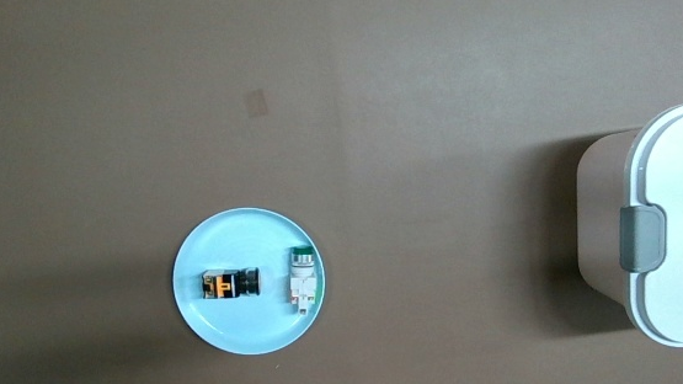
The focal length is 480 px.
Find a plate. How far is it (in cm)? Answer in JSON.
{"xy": [245, 332], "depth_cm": 61.0}
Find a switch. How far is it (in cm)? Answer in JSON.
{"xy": [230, 284], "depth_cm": 56.5}
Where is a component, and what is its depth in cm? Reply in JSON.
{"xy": [303, 282], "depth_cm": 56.9}
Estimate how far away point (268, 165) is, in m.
0.577
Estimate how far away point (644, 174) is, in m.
0.442
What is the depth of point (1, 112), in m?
0.555
